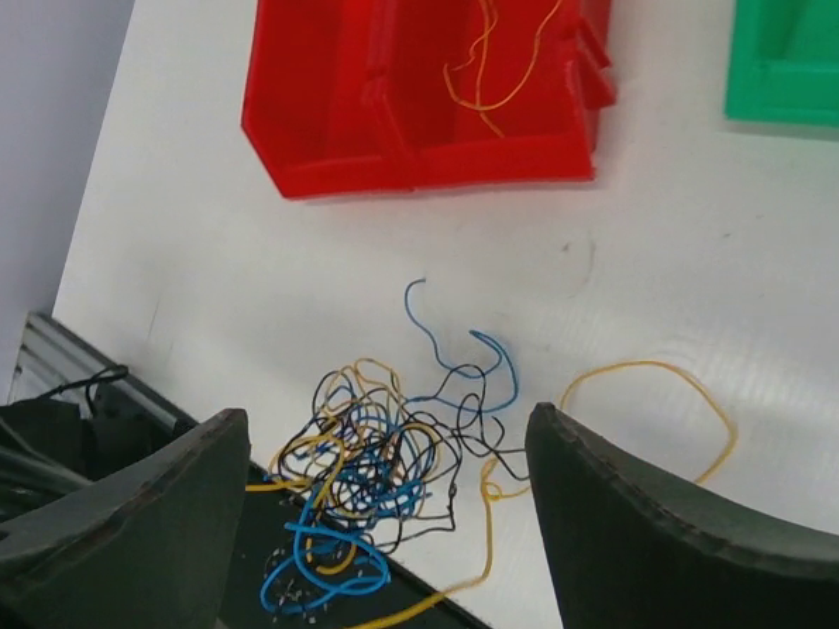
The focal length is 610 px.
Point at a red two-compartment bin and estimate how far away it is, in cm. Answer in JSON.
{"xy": [415, 95], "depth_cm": 37.7}
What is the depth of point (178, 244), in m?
0.60
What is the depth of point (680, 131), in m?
0.34
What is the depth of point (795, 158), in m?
0.30
